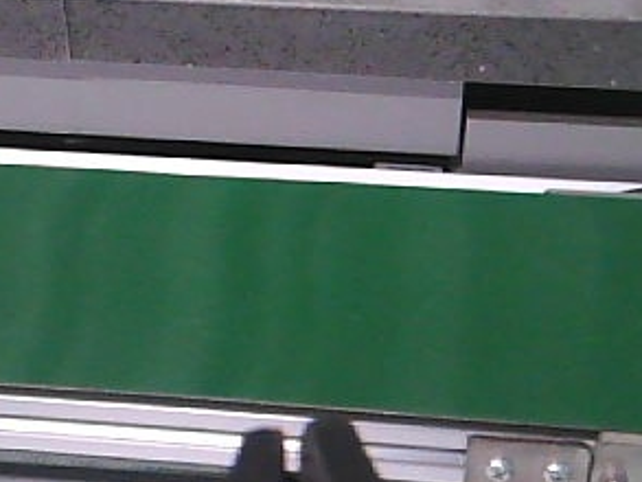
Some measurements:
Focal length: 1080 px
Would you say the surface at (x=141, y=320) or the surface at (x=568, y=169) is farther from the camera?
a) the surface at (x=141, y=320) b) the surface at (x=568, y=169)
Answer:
b) the surface at (x=568, y=169)
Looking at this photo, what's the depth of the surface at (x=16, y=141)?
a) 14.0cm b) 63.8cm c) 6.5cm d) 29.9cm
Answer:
b) 63.8cm
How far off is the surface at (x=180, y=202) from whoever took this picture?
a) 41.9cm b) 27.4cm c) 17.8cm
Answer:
a) 41.9cm
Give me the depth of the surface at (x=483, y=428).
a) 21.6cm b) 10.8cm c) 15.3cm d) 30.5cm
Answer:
d) 30.5cm
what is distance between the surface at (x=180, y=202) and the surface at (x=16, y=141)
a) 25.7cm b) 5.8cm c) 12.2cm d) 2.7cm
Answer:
a) 25.7cm
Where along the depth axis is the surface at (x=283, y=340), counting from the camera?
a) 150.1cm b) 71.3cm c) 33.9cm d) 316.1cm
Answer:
c) 33.9cm
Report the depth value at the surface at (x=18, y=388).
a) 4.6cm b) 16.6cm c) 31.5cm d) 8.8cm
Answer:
c) 31.5cm
